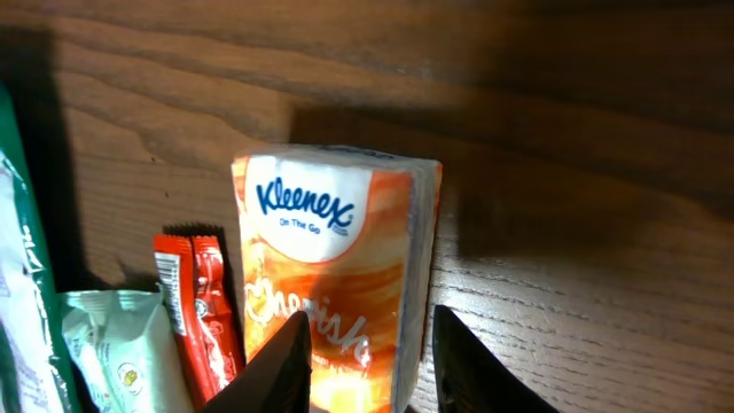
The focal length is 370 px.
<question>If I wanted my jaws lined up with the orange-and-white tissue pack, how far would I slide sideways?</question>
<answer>0.006 m left</answer>
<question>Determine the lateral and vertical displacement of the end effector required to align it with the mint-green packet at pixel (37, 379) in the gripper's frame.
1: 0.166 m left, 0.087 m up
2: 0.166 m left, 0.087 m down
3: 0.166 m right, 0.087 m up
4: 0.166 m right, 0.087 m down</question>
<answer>2: 0.166 m left, 0.087 m down</answer>
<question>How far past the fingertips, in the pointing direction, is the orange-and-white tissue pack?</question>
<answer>0.007 m</answer>
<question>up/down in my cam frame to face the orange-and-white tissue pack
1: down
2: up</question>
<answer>2: up</answer>
